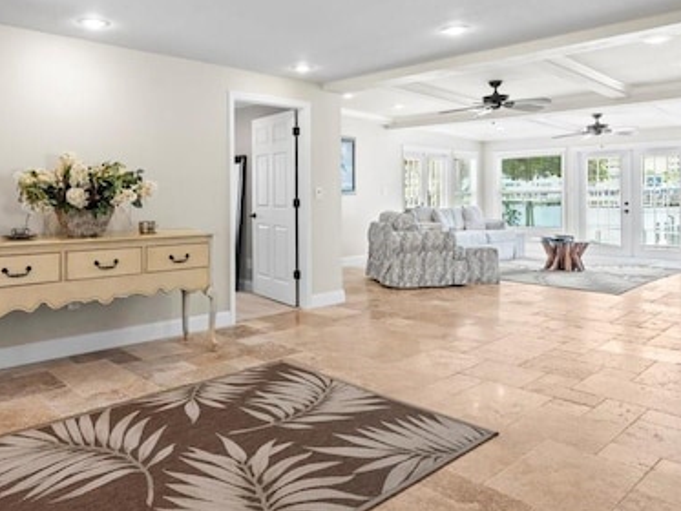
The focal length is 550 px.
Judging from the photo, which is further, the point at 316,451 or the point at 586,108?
the point at 586,108

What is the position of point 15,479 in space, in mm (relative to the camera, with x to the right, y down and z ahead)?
(-1383, 942, 2293)

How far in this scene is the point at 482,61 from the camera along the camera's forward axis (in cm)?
467

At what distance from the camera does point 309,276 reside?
592 cm

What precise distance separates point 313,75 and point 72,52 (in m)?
2.38

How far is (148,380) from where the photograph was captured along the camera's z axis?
357 cm

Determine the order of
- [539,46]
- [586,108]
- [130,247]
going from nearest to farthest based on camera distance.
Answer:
[130,247], [539,46], [586,108]

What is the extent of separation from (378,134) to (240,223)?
12.7 feet

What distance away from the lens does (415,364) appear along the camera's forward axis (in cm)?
410

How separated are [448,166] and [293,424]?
9.52 metres

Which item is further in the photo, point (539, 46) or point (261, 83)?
point (261, 83)

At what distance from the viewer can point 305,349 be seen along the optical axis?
442 centimetres

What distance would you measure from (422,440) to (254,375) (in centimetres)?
134

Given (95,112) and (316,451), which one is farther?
(95,112)

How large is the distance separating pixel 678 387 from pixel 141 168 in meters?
4.02

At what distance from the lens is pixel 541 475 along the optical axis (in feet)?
8.42

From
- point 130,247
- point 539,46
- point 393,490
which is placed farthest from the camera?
point 539,46

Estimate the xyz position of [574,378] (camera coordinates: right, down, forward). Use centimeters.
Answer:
(147, 77, 388)

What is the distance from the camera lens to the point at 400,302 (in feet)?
21.1

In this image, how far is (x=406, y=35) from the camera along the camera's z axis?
4113 mm

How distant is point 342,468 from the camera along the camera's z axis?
254 centimetres

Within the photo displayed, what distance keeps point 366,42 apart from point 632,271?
22.7 feet

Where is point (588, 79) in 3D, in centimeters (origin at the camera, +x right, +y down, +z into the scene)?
(260, -190, 603)
